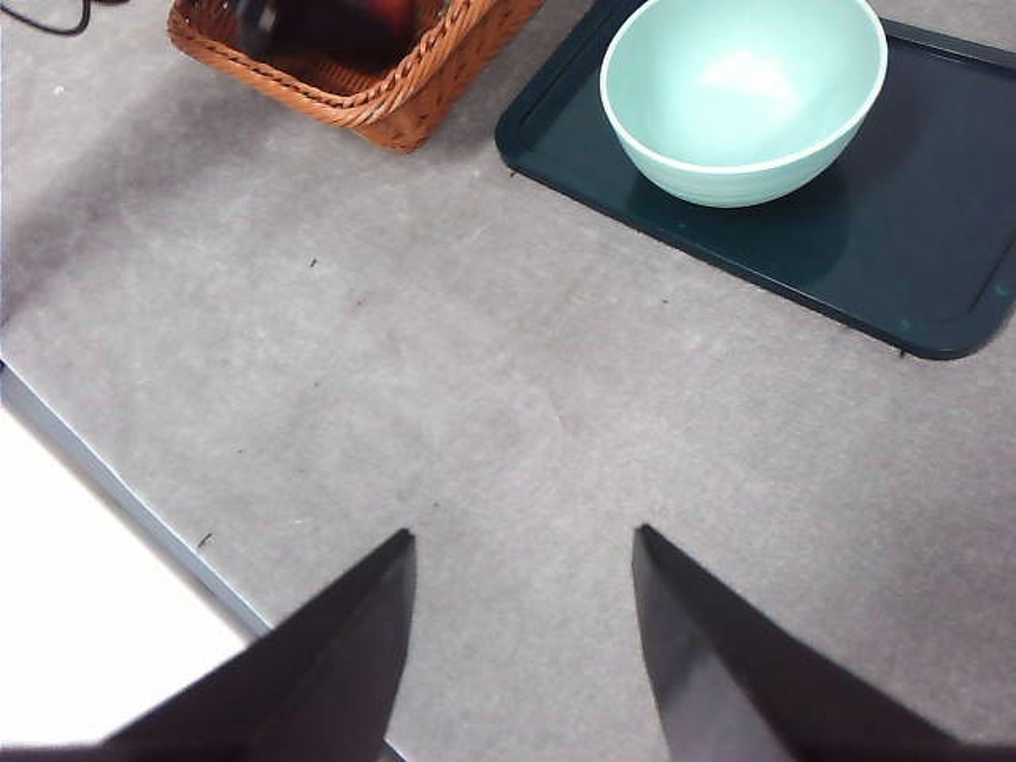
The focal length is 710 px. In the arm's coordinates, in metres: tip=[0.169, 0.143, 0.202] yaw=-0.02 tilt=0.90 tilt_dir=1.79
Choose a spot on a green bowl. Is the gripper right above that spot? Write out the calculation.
Green bowl: pixel (735, 99)
Where the gripper would land: (653, 670)
Error right in the picture ≈ 0.067 m
Error up in the picture ≈ 0.271 m
Picture right, in the arm's axes = (cos(yaw), sin(yaw)) = (cos(-0.02), sin(-0.02)) = (1.000, -0.020)
Picture up, in the arm's axes = (-sin(yaw), cos(yaw)) = (0.020, 1.000)
Move = error right · picture right + error up · picture up = 0.067 · (1.000, -0.020) + 0.271 · (0.020, 1.000) = (0.072, 0.270) m
Goal = tip + move = (0.169, 0.143) + (0.072, 0.270) = (0.241, 0.413) m
Length of the move = √(0.072² + 0.270²) = 0.279 m
Lined up (within 0.02 m)? 0.279 ≥ 0.02, so no
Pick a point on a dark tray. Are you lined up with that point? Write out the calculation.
Dark tray: pixel (894, 245)
Where the gripper would land: (653, 670)
Error right in the picture ≈ 0.123 m
Error up in the picture ≈ 0.173 m
Picture right, in the arm's axes = (cos(yaw), sin(yaw)) = (cos(-0.02), sin(-0.02)) = (1.000, -0.020)
Picture up, in the arm's axes = (-sin(yaw), cos(yaw)) = (0.020, 1.000)
Move = error right · picture right + error up · picture up = 0.123 · (1.000, -0.020) + 0.173 · (0.020, 1.000) = (0.126, 0.171) m
Goal = tip + move = (0.169, 0.143) + (0.126, 0.171) = (0.295, 0.314) m
Length of the move = √(0.126² + 0.171²) = 0.212 m
Lined up (within 0.02 m)? 0.212 ≥ 0.02, so no
